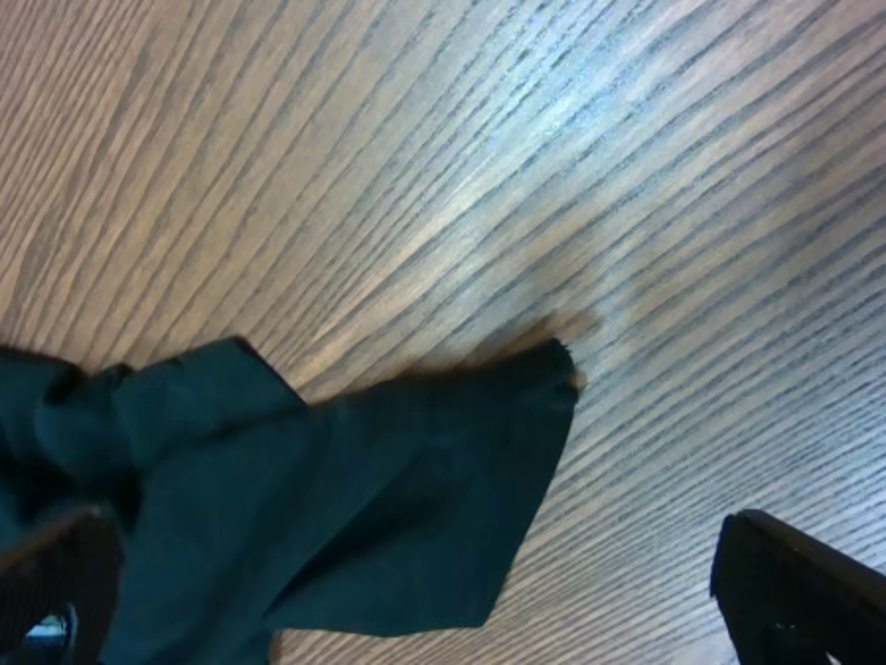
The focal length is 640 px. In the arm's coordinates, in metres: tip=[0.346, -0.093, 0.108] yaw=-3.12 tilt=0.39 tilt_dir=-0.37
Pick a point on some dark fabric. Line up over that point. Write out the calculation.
Dark fabric: pixel (328, 516)
Going straight down, the gripper lands at: (550, 321)
Offset right in the image ~ -0.071 m
Offset up in the image ~ -0.076 m
Image right, in the arm's axes = (cos(yaw), sin(yaw)) = (cos(-3.12), sin(-3.12)) = (-1.000, -0.022)
Image up, in the arm's axes = (-sin(yaw), cos(yaw)) = (0.022, -1.000)
Move = offset right * image right + offset up * image up = -0.071 * (-1.000, -0.022) + (-0.076) * (0.022, -1.000) = (0.069, 0.078) m
New position = tip + move = (0.346, -0.093) + (0.069, 0.078) = (0.415, -0.015) m
Distance to move = sqrt(0.069**2 + 0.078**2) = 0.104 m
Already lined up (within 0.02 m)? 0.104 >= 0.02, so no
